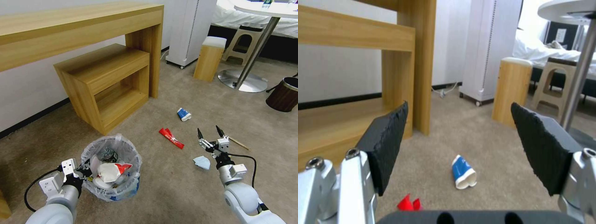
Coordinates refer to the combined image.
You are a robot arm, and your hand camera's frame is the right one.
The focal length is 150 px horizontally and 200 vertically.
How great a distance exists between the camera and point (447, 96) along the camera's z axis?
5.413 feet

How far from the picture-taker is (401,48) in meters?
0.739

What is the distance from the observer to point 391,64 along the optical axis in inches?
36.58

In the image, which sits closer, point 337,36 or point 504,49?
point 337,36

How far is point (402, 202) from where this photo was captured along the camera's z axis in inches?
20.92

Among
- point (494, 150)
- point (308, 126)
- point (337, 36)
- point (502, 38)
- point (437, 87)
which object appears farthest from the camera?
point (437, 87)

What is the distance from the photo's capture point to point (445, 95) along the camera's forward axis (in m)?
1.666

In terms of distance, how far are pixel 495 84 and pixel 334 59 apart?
1.393 m

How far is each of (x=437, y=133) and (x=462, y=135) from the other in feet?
0.554

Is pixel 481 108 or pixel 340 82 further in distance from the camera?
pixel 481 108

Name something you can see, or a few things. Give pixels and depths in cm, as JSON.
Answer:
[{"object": "blue-white cup", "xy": [463, 172], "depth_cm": 64.0}]

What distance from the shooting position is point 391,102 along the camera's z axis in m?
1.004

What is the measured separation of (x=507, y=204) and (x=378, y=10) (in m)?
1.307

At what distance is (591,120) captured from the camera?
166.1 cm

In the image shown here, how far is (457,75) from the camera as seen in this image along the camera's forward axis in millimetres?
2014

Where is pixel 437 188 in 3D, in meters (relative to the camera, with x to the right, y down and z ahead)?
(-0.042, 0.243, 0.632)

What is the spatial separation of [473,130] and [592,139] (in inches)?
39.47

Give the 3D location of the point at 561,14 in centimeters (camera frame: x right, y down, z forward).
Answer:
(85.0, -54.2, 109.8)
